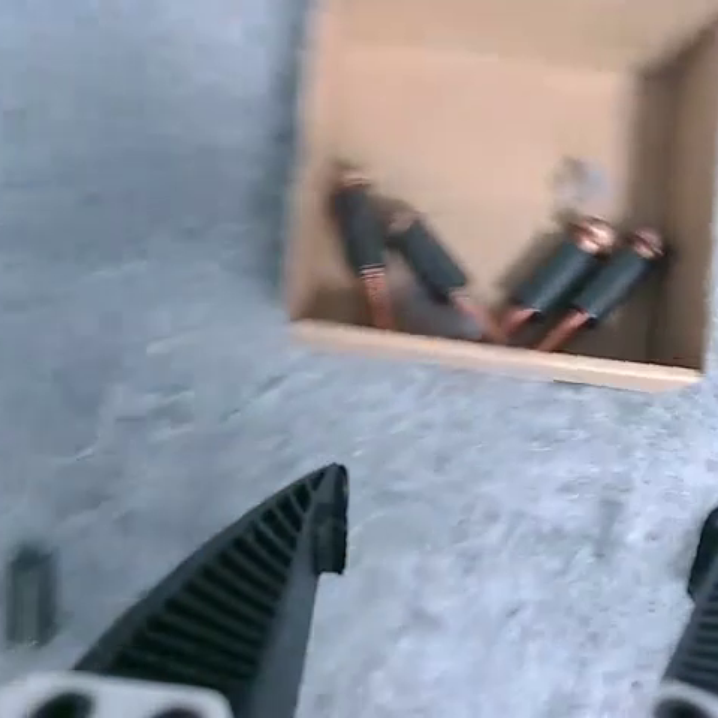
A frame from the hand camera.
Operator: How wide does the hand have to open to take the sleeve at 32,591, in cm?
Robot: 2.2 centimetres
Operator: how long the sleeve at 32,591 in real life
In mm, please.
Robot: 43 millimetres
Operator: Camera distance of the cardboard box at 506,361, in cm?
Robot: 25.3 centimetres
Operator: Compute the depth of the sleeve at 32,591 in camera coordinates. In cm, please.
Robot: 29.0 centimetres
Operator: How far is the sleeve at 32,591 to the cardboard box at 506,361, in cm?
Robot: 22.4 centimetres
